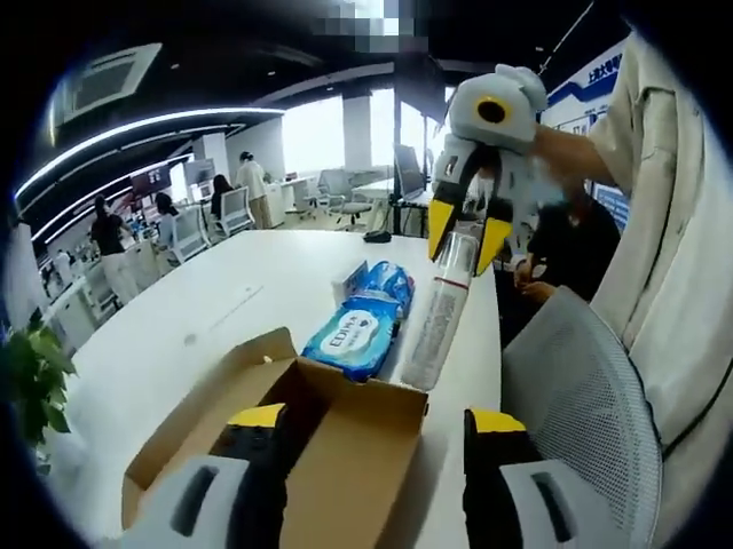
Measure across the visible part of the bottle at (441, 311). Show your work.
True size ~ 2.7 cm
Opposite edges: (425, 306), (460, 317)
Size in pixels = sqrt((460 - 425)**2 + (317 - 306)**2) = 37 px
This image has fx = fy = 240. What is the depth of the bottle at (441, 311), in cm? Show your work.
Distance = focal length * true size / size in pixels = 240 * 2.7 / 37 = 17.5 cm
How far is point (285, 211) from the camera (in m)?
3.927
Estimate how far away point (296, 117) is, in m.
3.674
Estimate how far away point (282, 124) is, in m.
3.781
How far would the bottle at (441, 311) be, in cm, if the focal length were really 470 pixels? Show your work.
Distance = focal length * true size / size in pixels = 470 * 2.7 / 37 = 34.3 cm
